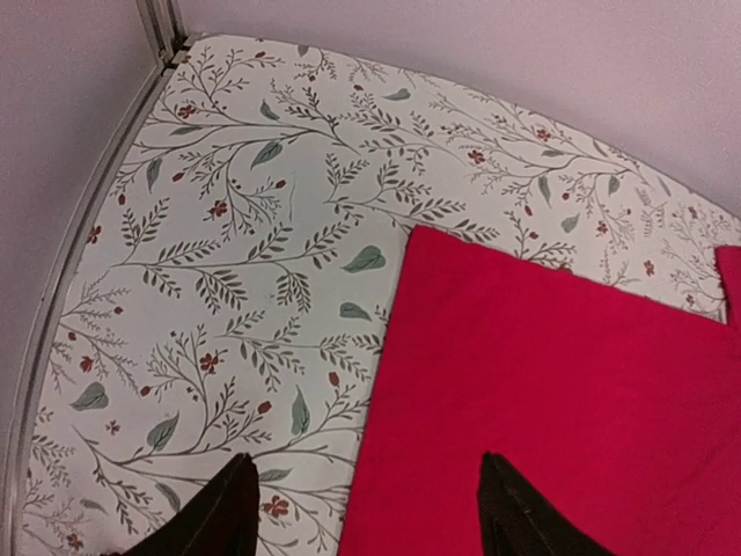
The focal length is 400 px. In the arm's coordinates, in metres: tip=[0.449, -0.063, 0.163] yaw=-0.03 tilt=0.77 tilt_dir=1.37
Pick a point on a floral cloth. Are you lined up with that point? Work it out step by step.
Floral cloth: pixel (222, 324)
Spot straight below the gripper: (328, 427)
Gap right in the picture ≈ -0.074 m
Gap up in the picture ≈ 0.066 m
Picture right, in the arm's axes = (cos(yaw), sin(yaw)) = (cos(-0.03), sin(-0.03)) = (1.000, -0.030)
Picture up, in the arm's axes = (-sin(yaw), cos(yaw)) = (0.030, 1.000)
Move = gap right × picture right + gap up × picture up = -0.074 × (1.000, -0.030) + 0.066 × (0.030, 1.000) = (-0.072, 0.068) m
New position = tip + move = (0.449, -0.063) + (-0.072, 0.068) = (0.377, 0.005) m
Distance to move = √((-0.072)² + 0.068²) = 0.099 m
Lined up (within 0.02 m)? 0.099 ≥ 0.02, so no
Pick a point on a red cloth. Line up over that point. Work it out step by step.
Red cloth: pixel (606, 390)
Spot straight below the gripper: (328, 427)
Gap right in the picture ≈ 0.228 m
Gap up in the picture ≈ 0.013 m
Picture right, in the arm's axes = (cos(yaw), sin(yaw)) = (cos(-0.03), sin(-0.03)) = (1.000, -0.030)
Picture up, in the arm's axes = (-sin(yaw), cos(yaw)) = (0.030, 1.000)
Move = gap right × picture right + gap up × picture up = 0.228 × (1.000, -0.030) + 0.013 × (0.030, 1.000) = (0.228, 0.006) m
New position = tip + move = (0.449, -0.063) + (0.228, 0.006) = (0.677, -0.057) m
Distance to move = √(0.228² + 0.006²) = 0.228 m
Lined up to begin with (within 0.02 m)? 0.228 ≥ 0.02, so no
